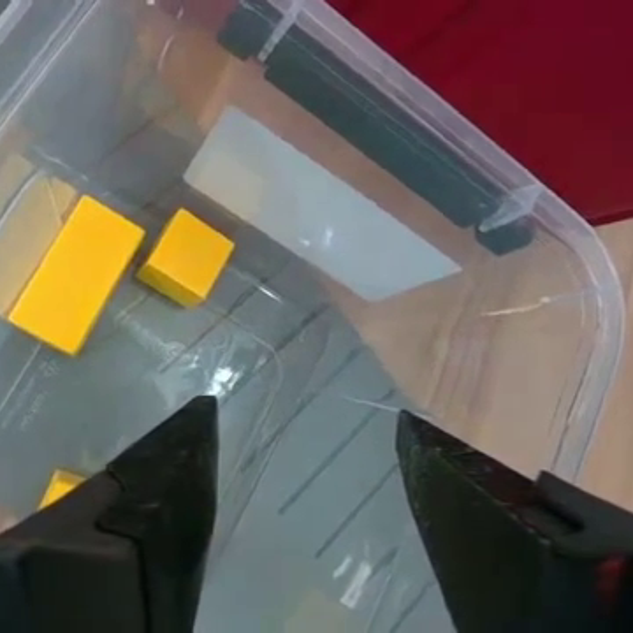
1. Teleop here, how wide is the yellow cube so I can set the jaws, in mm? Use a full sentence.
The real width of the yellow cube is roughly 31 millimeters.
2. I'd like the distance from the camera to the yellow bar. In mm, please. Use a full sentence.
The scene depth at the yellow bar is 232 millimeters.
